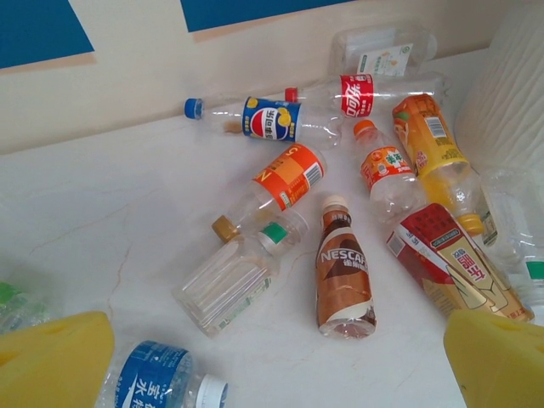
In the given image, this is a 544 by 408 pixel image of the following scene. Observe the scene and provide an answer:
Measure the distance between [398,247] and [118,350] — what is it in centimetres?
32.2

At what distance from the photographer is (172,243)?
0.419 meters

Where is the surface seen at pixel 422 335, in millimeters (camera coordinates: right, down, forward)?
(157, 139, 348)

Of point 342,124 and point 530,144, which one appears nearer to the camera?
point 530,144

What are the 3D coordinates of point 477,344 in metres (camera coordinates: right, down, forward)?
(0.050, 0.034, 0.080)

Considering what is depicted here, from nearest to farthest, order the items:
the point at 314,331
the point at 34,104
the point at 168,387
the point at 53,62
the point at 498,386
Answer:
1. the point at 498,386
2. the point at 168,387
3. the point at 314,331
4. the point at 53,62
5. the point at 34,104

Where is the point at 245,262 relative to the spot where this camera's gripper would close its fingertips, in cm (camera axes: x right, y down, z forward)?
(-3.1, 2.8, 26.4)

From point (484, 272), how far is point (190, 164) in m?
0.384

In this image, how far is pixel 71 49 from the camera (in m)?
0.422

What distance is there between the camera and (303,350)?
0.346 metres

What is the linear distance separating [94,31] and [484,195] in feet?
1.686

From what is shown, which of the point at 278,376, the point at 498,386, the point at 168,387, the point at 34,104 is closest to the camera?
the point at 498,386

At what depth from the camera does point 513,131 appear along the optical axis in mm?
379

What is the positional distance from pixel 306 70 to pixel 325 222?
28.8 cm

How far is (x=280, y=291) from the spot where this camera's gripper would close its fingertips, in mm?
294

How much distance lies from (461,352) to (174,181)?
433mm

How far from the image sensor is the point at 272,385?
1.081 feet

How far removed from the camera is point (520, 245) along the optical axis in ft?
1.159

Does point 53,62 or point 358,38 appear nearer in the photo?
point 53,62

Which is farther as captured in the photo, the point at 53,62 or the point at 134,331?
the point at 53,62

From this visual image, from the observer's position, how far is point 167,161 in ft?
1.611

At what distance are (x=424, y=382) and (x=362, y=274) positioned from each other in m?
0.121

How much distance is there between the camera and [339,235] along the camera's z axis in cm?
36.5

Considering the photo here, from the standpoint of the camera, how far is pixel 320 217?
0.409 meters

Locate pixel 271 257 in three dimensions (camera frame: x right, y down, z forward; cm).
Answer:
(-0.1, 5.8, 36.2)

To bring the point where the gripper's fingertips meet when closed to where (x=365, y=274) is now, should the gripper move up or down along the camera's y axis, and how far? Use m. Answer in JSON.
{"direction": "down", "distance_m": 0.038}

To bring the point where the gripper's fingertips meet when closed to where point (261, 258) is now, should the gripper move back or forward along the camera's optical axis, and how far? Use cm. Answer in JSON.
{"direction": "forward", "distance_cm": 26.4}
